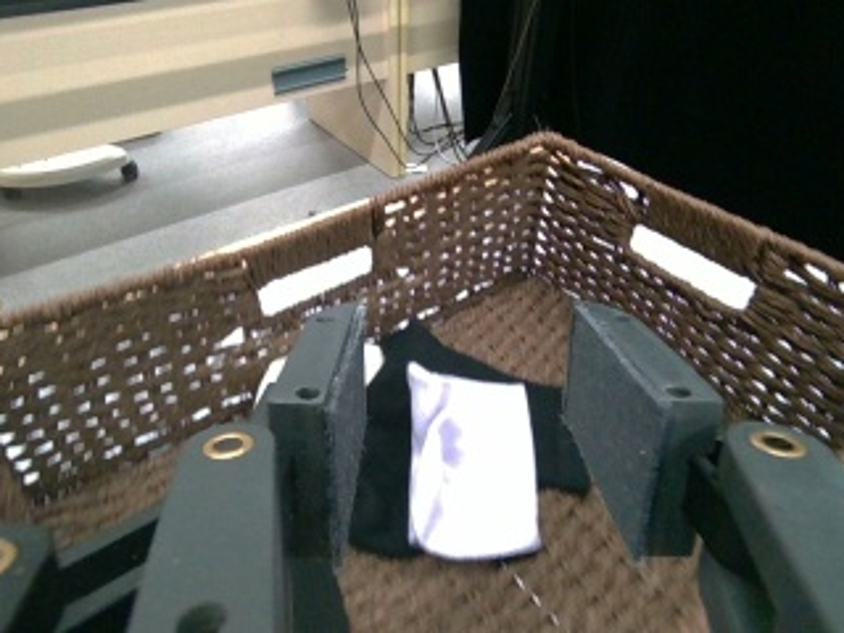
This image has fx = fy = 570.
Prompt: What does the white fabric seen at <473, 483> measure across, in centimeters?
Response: I'd estimate 6.3 centimeters.

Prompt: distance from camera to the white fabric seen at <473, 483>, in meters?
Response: Close to 0.290 meters.

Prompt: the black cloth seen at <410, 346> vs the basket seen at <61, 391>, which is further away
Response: The more distant is the black cloth.

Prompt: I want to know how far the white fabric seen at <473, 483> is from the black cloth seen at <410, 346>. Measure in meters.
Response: 0.088 meters

